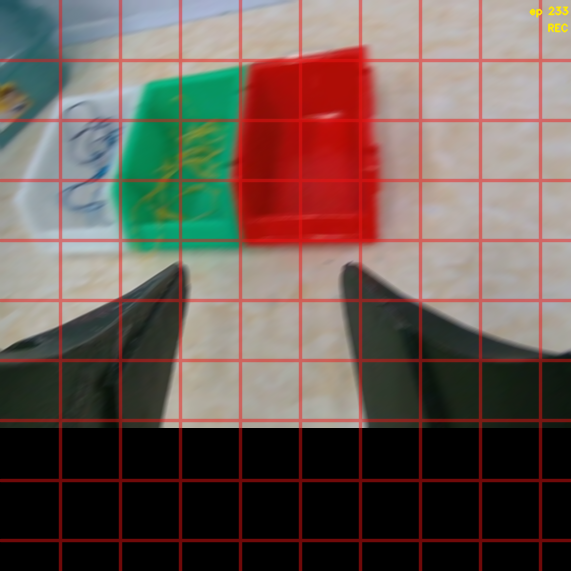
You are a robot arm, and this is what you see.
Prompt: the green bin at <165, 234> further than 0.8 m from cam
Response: nope

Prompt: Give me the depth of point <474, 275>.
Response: 0.318 m

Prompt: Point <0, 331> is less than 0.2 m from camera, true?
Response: nope

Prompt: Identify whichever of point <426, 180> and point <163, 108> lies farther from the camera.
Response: point <163, 108>

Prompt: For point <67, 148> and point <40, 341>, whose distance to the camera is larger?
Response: point <67, 148>

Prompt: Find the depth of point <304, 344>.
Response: 0.327 m

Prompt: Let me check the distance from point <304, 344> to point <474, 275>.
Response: 0.152 m

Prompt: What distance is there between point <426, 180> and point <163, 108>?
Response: 0.291 m

